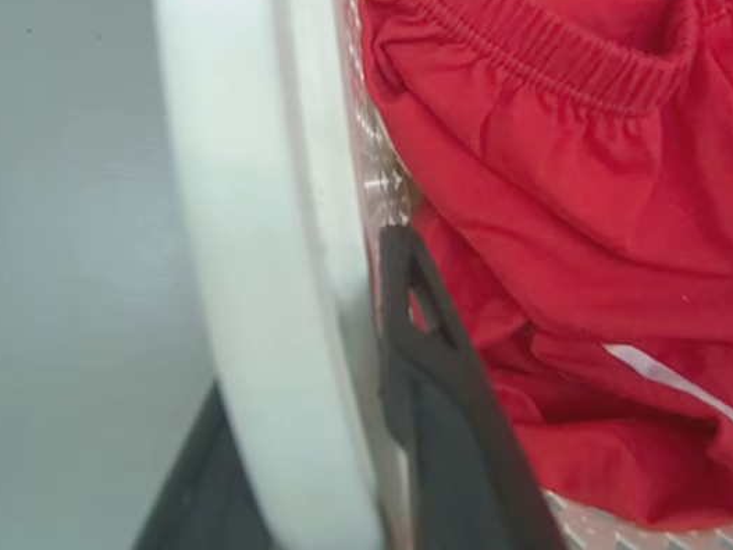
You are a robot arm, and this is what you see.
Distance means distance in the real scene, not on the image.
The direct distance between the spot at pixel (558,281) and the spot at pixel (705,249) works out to 3.9 cm.
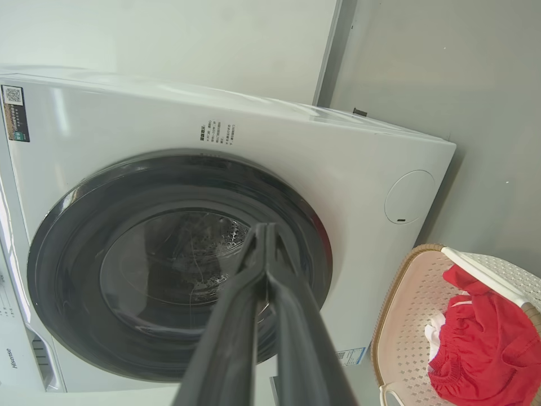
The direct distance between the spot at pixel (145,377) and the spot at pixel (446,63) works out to 90.0 cm.
